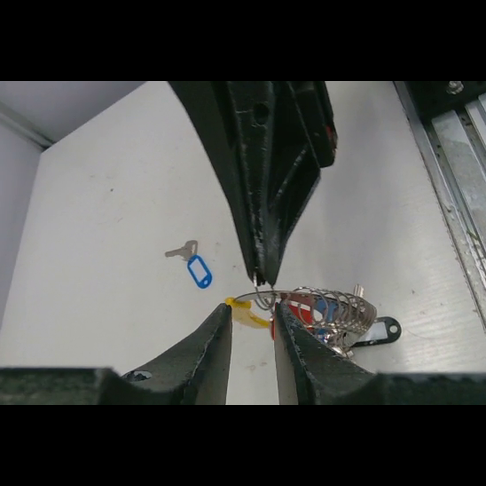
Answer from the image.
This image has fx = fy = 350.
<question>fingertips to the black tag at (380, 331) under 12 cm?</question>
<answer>nope</answer>
